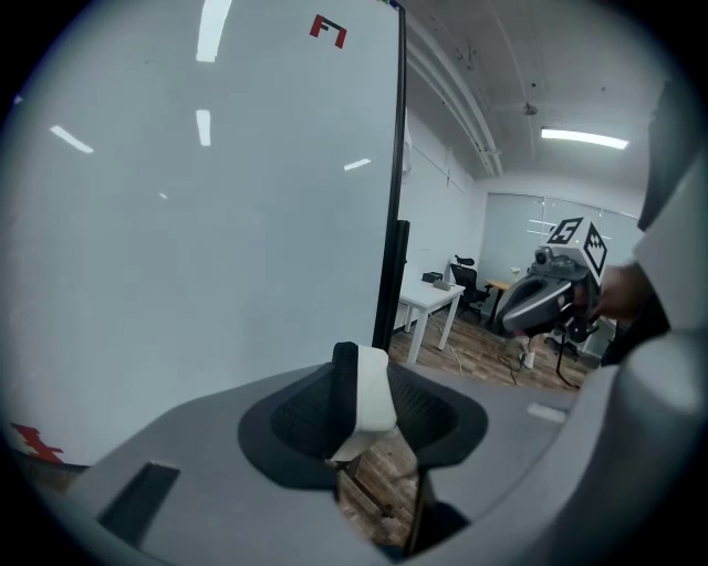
**Question:** Work out how far the eraser seen at <370, 388> is from point <396, 373>.
**Answer:** 1.9 cm

**Question:** Looking at this photo, is the eraser seen at <370, 388> farther from the camera than point <459, 163>?
A: No B: Yes
**Answer:** A: No

**Question:** Which has the lower depth value, point <396, 373> or point <435, 206>?
A: point <396, 373> B: point <435, 206>
**Answer:** A: point <396, 373>

**Question:** How far does the camera sit from point <507, 316>?
A: 33.6 cm B: 15.8 cm
**Answer:** B: 15.8 cm

**Question:** Camera-to-point <257, 156> range?
A: 37.1 cm B: 5.8 cm C: 10.7 cm D: 20.0 cm
**Answer:** C: 10.7 cm

**Question:** Tell me the distance from the viewpoint to point <410, 374>.
A: 8.0 cm B: 44.7 cm C: 14.2 cm D: 25.2 cm
**Answer:** A: 8.0 cm

**Question:** Need depth of point <339, 370> from the camera.
A: 9.6 cm B: 4.7 cm
**Answer:** A: 9.6 cm

